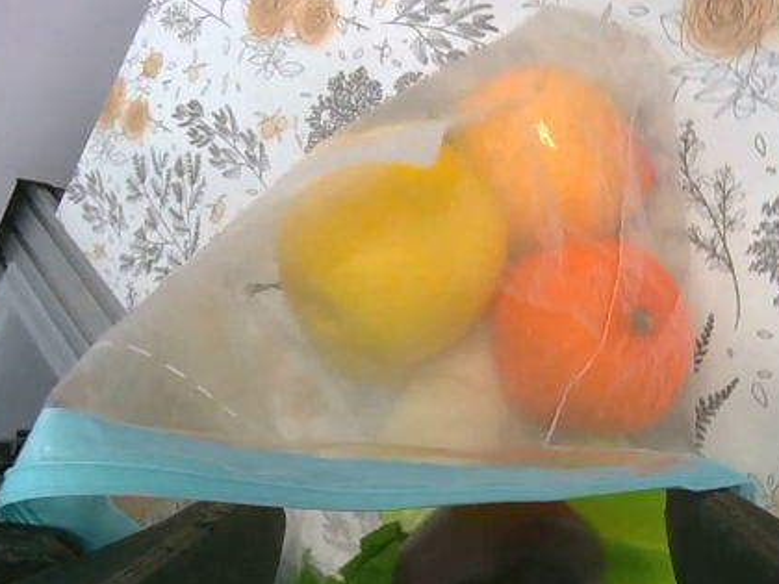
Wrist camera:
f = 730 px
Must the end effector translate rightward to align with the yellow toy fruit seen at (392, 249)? no
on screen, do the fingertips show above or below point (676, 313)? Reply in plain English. In the picture, the fingertips are below point (676, 313).
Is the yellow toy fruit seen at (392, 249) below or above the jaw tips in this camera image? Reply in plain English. In the camera image, the yellow toy fruit seen at (392, 249) is above the jaw tips.
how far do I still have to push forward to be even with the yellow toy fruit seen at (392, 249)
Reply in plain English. The fingertips would come level with the yellow toy fruit seen at (392, 249) after a forward move of 11.5 centimeters.
